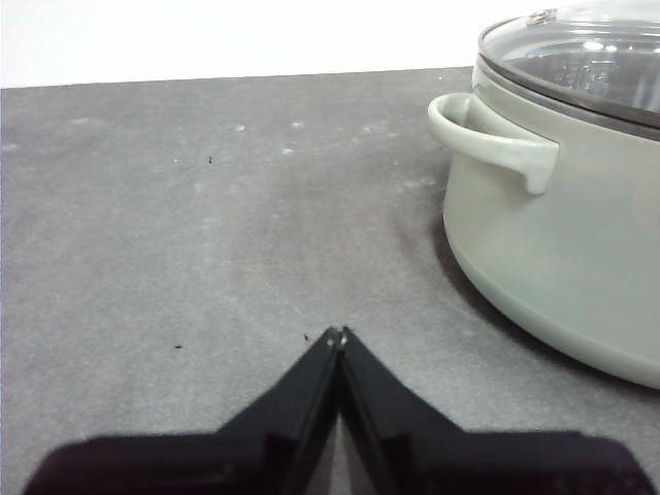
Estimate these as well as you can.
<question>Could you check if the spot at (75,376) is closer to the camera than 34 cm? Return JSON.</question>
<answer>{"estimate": true}</answer>
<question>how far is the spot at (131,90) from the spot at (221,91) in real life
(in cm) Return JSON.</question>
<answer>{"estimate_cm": 12.4}</answer>
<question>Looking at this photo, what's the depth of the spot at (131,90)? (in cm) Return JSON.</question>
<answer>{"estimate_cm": 64.8}</answer>
